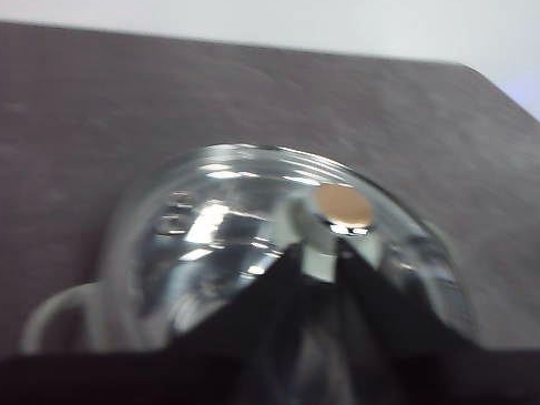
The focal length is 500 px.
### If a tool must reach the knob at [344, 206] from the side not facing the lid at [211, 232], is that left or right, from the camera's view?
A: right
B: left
A

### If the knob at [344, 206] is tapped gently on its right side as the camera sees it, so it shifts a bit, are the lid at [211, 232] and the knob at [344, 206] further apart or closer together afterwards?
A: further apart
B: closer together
B

